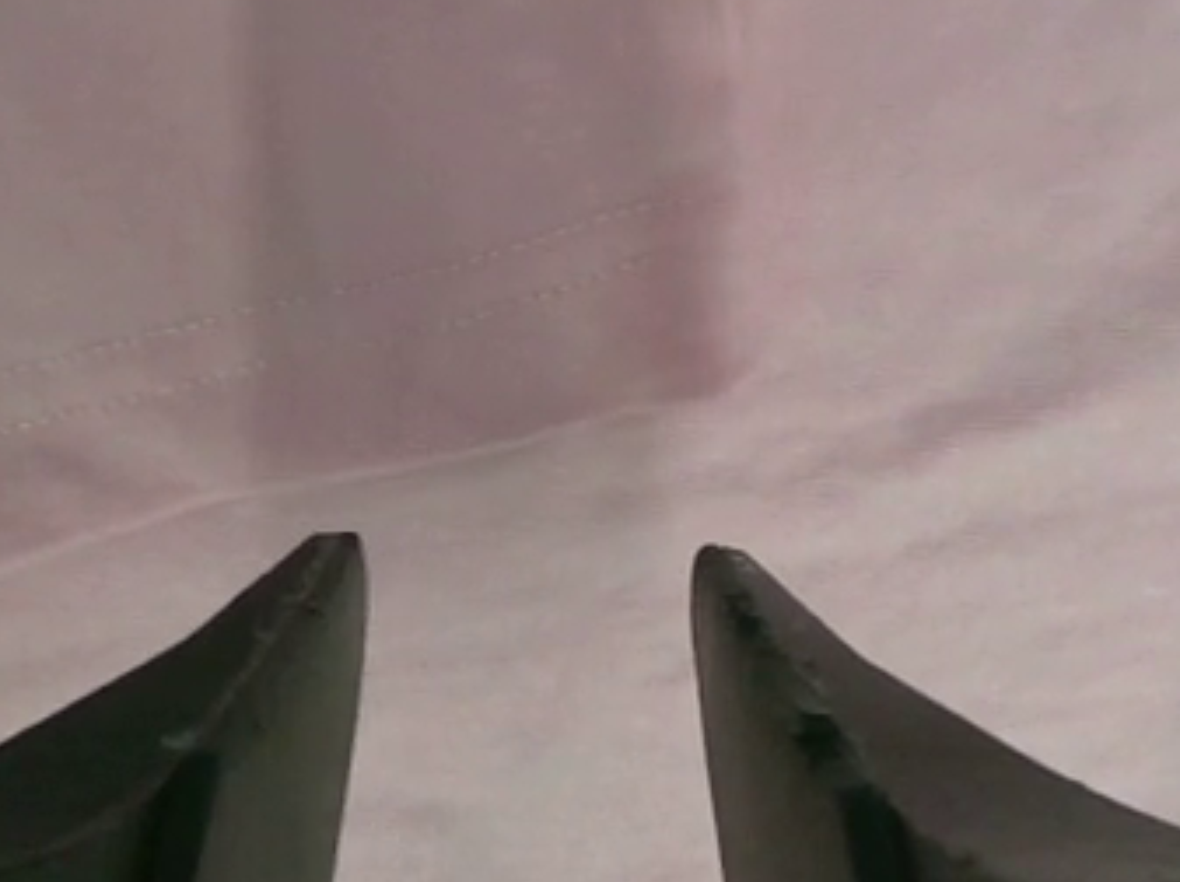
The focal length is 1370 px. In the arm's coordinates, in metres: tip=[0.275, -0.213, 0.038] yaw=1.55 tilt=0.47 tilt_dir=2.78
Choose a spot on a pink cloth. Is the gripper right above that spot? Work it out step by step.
Pink cloth: at (971, 75)
Where the gripper would land: (493, 469)
Offset right in the image ≈ 0.055 m
Offset up in the image ≈ 0.049 m
Image right, in the arm's axes = (cos(yaw), sin(yaw)) = (cos(1.55), sin(1.55)) = (0.021, 1.000)
Image up, in the arm's axes = (-sin(yaw), cos(yaw)) = (-1.000, 0.021)
Move = offset right × image right + offset up × image up = 0.055 × (0.021, 1.000) + 0.049 × (-1.000, 0.021) = (-0.048, 0.056) m
Goal = tip + move = (0.275, -0.213) + (-0.048, 0.056) = (0.227, -0.157) m
Distance to move = √((-0.048)² + 0.056²) = 0.074 m
Lined up (within 0.02 m)? 0.074 ≥ 0.02, so no
